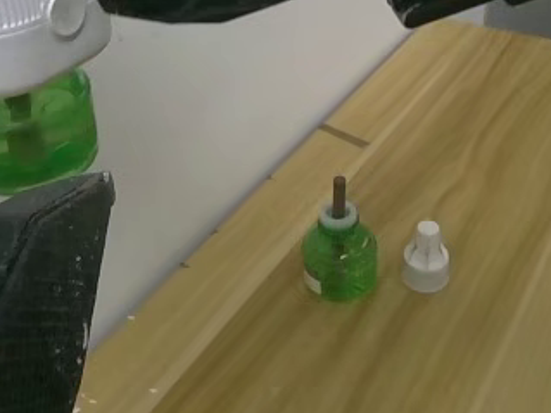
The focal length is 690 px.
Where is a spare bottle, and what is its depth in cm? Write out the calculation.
Position in the image: (337, 254)
Endpoints: (303, 238), (375, 238)
Apparent span = 375 - 303 = 72 px
Actual span ≈ 4.3 cm
Depth = focal length * actual span / apparent span = 690 * 4.3 / 72 = 41.2 cm
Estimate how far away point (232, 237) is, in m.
0.470
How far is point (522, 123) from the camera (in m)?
0.531
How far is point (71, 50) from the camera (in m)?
0.183
